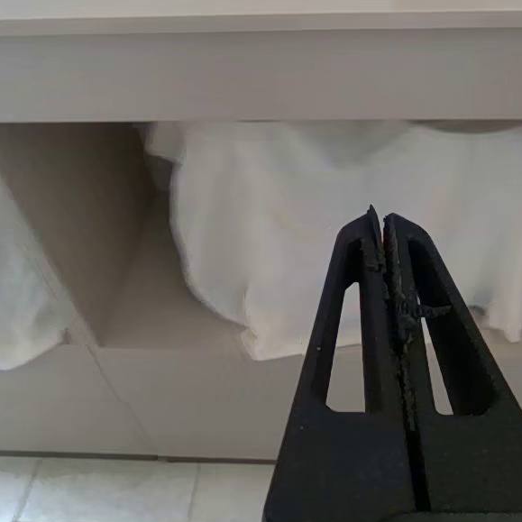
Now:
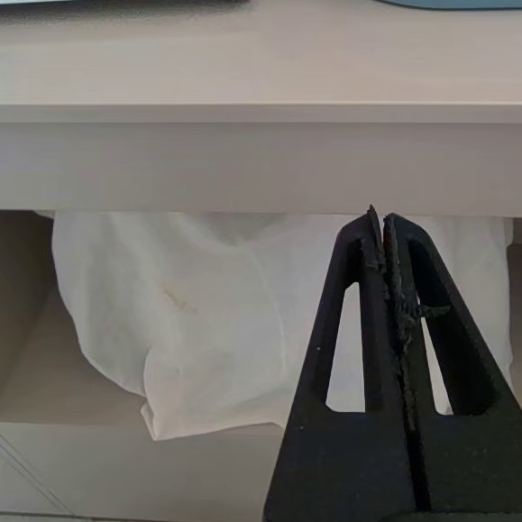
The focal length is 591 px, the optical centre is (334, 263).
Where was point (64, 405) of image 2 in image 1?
[168, 333]
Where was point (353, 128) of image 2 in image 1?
[498, 31]
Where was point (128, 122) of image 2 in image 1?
[312, 28]
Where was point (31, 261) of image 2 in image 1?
[128, 208]
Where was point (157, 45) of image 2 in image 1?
out of view
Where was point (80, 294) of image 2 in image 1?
[198, 221]
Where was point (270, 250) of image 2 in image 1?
[375, 174]
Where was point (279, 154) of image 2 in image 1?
[432, 57]
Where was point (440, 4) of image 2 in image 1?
out of view
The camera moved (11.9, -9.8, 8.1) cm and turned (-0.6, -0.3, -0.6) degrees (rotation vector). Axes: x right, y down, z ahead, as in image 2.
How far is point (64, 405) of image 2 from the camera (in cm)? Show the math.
Same point in image 1: (168, 333)
Lens distortion: small
Corrected for the turn = (168, 333) rotated by (0.6, 0.3, 0.6) degrees = (171, 325)
Disparity in x = 171 - 64 = 107 px
Pixels from centre = 171 - 334 = -163 px
Depth = (focal length * move right - pixels from centre * move ahead) / disparity = (591 * 11.9 - (-163) * 8.1) / 107 = (7032.9 - (-1320.3)) / 107 = 8353.2 / 107 = 78.1 cm
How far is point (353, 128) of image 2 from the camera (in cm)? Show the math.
Same point in image 1: (498, 31)
Lens distortion: small
Corrected for the turn = (498, 31) rotated by (0.6, 0.3, 0.6) degrees = (504, 25)
Disparity in x = 504 - 353 = 151 px
Pixels from centre = 504 - 334 = 170 px
Depth = (focal length * move right - pixels from centre * move ahead) / disparity = (591 * 11.9 - 170 * 8.1) / 151 = (7032.9 - 1377) / 151 = 5655.9 / 151 = 37.5 cm
